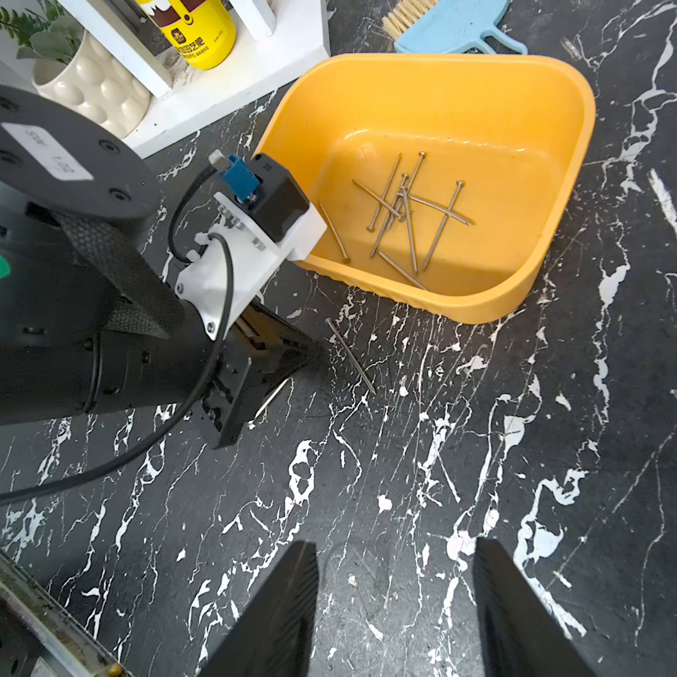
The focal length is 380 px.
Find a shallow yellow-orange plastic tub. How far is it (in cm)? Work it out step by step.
Pixel: (496, 116)
Opposite edges: (374, 291), (453, 55)
Apparent span = √((453 - 374)² + (291 - 55)²) = 249 px
Actual span ≈ 17.0 cm
Depth = focal length · actual span / apparent span = 380 · 17.0 / 249 = 25.9 cm
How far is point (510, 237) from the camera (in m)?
0.28
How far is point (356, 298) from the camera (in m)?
0.32
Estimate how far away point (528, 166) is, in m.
0.29
